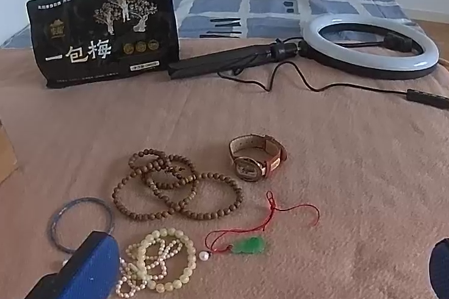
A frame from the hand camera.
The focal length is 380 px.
Query: If the black snack bag at (89,33) were shoved to the left across the picture, would it head toward the middle or the edge?
A) the middle B) the edge
Result: B) the edge
Query: With a close-up lens at one fixed working distance, which of the wristwatch at (249,168) or the black snack bag at (89,33) would take more scanning to image completely?
A) the wristwatch B) the black snack bag
Result: B) the black snack bag
Query: If only a small patch of counter is free, is the wristwatch at (249,168) the worse one to put there rather than the black snack bag at (89,33)?
A) no B) yes
Result: A) no
Query: If the robot turns its camera a little to the right, does the black snack bag at (89,33) move toward the middle of the view?
A) no B) yes
Result: A) no
